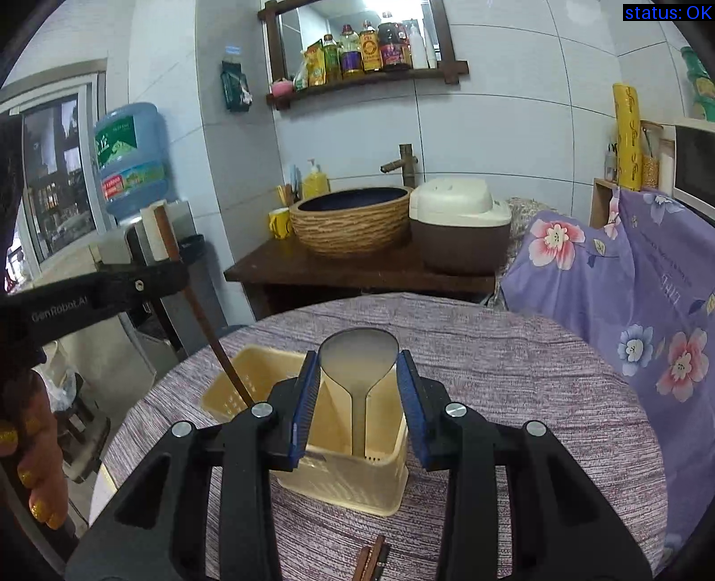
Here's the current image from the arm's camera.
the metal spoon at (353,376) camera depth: 12.0 centimetres
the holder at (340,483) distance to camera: 16.1 centimetres
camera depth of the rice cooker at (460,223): 50.4 centimetres
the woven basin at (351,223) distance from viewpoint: 65.4 centimetres
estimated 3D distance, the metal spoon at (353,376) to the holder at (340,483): 10.9 centimetres
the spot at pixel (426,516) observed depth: 18.7 centimetres
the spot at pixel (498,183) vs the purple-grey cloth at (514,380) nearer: the purple-grey cloth at (514,380)
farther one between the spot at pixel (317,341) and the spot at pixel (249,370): the spot at pixel (317,341)
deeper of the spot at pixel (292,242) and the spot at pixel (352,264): the spot at pixel (292,242)
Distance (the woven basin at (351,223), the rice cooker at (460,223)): 26.7 centimetres
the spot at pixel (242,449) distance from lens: 6.0 centimetres
